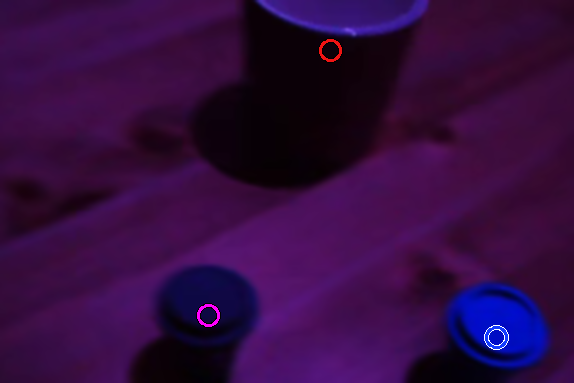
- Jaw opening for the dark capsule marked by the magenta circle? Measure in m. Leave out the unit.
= 0.035
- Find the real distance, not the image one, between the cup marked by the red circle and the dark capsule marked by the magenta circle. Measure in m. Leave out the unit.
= 0.128
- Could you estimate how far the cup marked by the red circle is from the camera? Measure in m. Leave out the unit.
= 0.310
